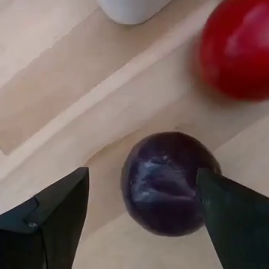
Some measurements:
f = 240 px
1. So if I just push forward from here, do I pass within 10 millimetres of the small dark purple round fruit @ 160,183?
No.
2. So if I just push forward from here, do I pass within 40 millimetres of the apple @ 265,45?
No.
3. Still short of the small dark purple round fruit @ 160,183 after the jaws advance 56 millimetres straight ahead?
No.
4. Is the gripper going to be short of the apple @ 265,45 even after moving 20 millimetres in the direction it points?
Yes.
